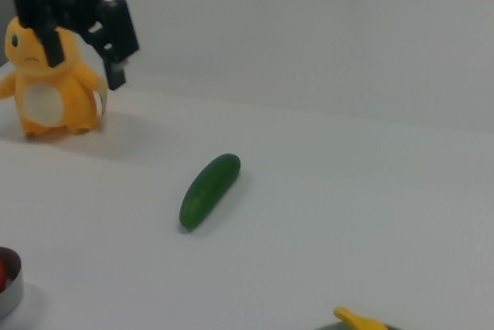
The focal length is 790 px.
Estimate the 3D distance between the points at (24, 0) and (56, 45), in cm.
6.3
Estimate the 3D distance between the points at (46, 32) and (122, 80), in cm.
10.1
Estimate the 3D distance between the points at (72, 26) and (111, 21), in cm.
5.5
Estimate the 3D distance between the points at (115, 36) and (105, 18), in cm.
2.0
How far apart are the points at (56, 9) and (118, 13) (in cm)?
7.8
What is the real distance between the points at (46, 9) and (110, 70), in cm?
8.9
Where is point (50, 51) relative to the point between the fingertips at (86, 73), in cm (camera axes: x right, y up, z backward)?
-4.1, 2.5, -0.4
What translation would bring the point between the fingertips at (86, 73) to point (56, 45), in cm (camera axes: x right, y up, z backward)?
-3.5, 3.3, -0.9
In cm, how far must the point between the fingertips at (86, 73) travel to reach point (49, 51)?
4.9
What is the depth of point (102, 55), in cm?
81.3
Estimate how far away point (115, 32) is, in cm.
78.3
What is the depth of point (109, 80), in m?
0.834
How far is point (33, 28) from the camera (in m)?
0.869
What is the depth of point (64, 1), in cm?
80.1
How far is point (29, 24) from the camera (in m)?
0.862
